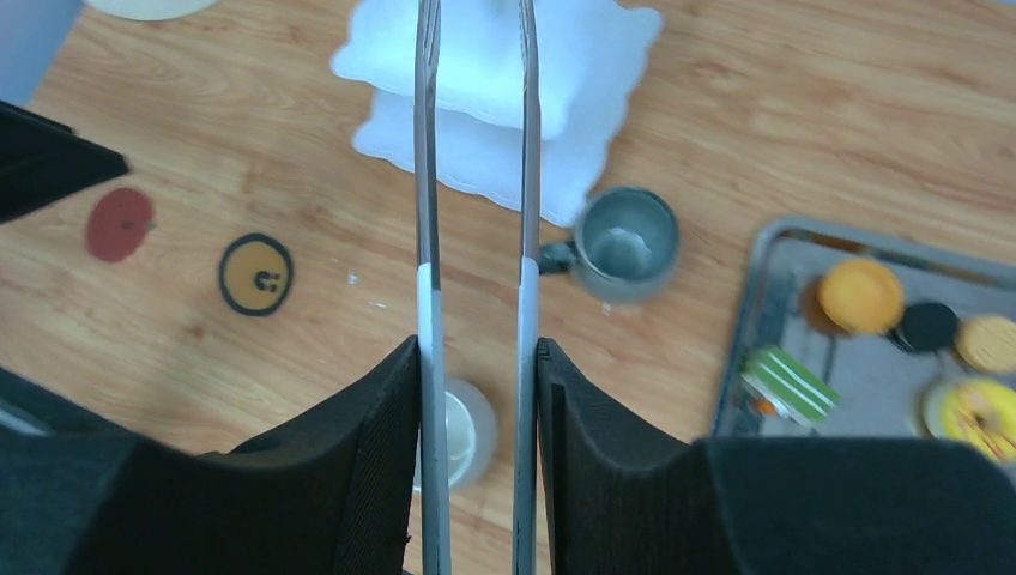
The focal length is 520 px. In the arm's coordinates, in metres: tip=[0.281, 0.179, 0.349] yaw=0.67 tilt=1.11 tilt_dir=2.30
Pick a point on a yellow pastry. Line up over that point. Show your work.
Yellow pastry: at (862, 302)
Where the gripper would land: (539, 391)
Error right in the picture ≈ 0.273 m
Error up in the picture ≈ 0.073 m
Picture right, in the arm's axes = (cos(yaw), sin(yaw)) = (cos(0.67), sin(0.67)) = (0.784, 0.621)
Picture up, in the arm's axes = (-sin(yaw), cos(yaw)) = (-0.621, 0.784)
Move = error right * picture right + error up * picture up = 0.273 * (0.784, 0.621) + 0.073 * (-0.621, 0.784) = (0.169, 0.227) m
Target = tip + move = (0.281, 0.179) + (0.169, 0.227) = (0.450, 0.406) m
Length of the move = sqrt(0.169^2 + 0.227^2) = 0.283 m
Lined up already (within 0.02 m)? 0.283 >= 0.02, so no
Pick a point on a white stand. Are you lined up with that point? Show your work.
White stand: at (484, 116)
Where the gripper would land: (539, 391)
Error right in the picture ≈ -0.032 m
Error up in the picture ≈ 0.198 m
Picture right, in the arm's axes = (cos(yaw), sin(yaw)) = (cos(0.67), sin(0.67)) = (0.784, 0.621)
Picture up, in the arm's axes = (-sin(yaw), cos(yaw)) = (-0.621, 0.784)
Move = error right * picture right + error up * picture up = -0.032 * (0.784, 0.621) + 0.198 * (-0.621, 0.784) = (-0.148, 0.135) m
Target = tip + move = (0.281, 0.179) + (-0.148, 0.135) = (0.133, 0.314) m
Length of the move = sqrt((-0.148)^2 + 0.135^2) = 0.200 m
Lined up (within 0.02 m)? 0.200 >= 0.02, so no
